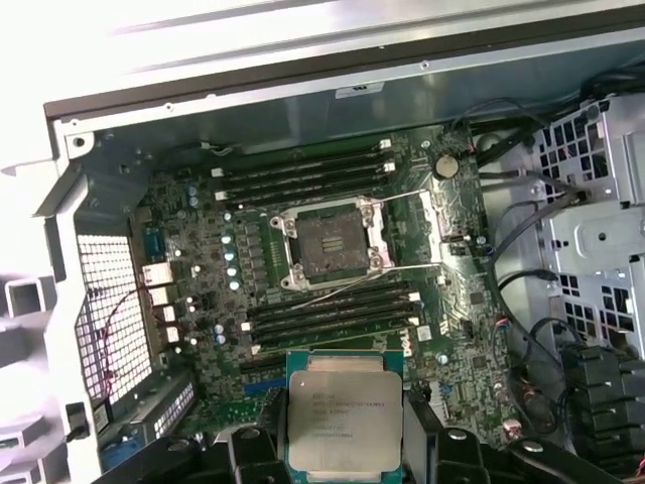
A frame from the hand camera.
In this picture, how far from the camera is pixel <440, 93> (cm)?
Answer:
approx. 28.0 cm
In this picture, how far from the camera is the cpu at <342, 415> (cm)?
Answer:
approx. 15.0 cm
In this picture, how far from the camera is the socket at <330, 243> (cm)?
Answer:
approx. 36.0 cm
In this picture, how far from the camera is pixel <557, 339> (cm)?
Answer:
approx. 38.5 cm
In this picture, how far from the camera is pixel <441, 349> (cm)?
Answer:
approx. 36.6 cm
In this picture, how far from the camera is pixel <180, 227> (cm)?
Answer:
approx. 35.9 cm
